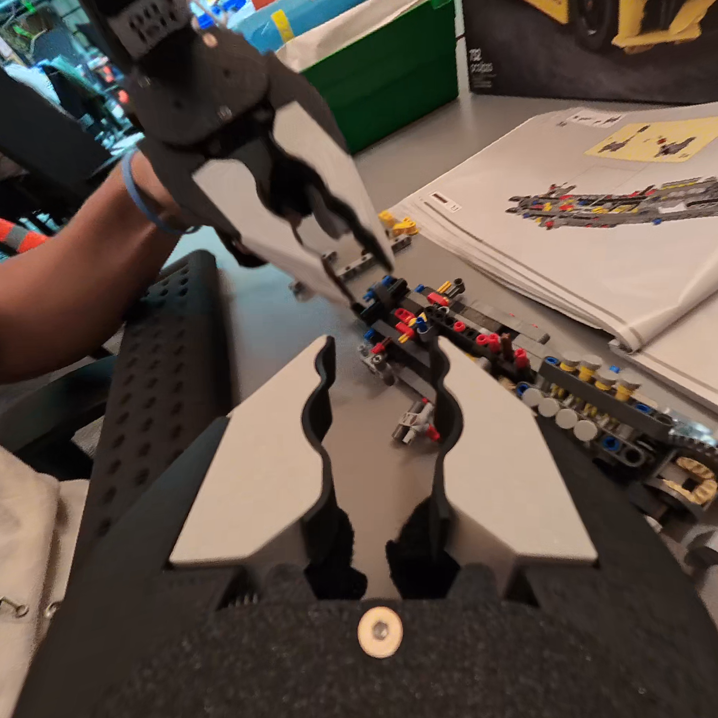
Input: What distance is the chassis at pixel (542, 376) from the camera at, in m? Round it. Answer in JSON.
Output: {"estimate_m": 0.16}
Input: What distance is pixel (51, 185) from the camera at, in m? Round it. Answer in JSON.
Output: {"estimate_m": 1.11}
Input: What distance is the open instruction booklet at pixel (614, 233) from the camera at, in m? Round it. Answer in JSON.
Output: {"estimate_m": 0.23}
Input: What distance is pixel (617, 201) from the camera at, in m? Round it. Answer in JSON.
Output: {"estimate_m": 0.25}
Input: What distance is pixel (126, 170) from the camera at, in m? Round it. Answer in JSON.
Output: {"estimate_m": 0.28}
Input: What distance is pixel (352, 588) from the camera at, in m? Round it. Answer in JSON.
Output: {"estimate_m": 0.16}
